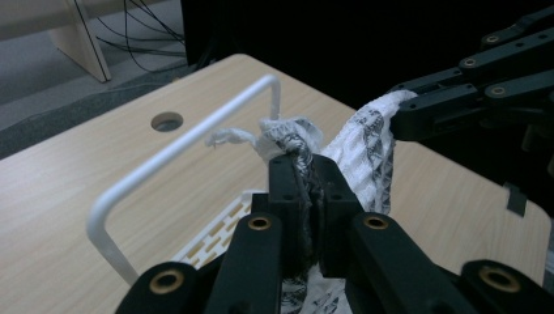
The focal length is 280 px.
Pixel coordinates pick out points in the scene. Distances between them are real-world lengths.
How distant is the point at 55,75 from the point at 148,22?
0.676 metres

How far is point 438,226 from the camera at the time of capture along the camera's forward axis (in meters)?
0.360

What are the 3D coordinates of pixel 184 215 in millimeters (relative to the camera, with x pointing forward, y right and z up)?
(336, -109, -69)

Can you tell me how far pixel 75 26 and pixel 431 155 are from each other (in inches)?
63.29

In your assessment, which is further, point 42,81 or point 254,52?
point 42,81

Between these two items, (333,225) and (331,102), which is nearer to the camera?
(333,225)

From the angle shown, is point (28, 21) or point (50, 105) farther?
point (50, 105)

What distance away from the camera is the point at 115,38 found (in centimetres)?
177.2

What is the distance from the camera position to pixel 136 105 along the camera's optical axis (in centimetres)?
46.4

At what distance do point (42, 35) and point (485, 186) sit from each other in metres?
2.374

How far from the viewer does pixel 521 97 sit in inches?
4.99

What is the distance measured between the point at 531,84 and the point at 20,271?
16.68 inches

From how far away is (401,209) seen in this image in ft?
1.222

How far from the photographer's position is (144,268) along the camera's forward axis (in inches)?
11.44

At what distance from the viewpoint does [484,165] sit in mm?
790

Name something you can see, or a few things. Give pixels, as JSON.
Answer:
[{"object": "white wire rack", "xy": [182, 143]}]

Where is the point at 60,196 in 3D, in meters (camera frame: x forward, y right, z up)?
(0.337, -0.260, -0.048)

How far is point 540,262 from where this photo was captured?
335 mm
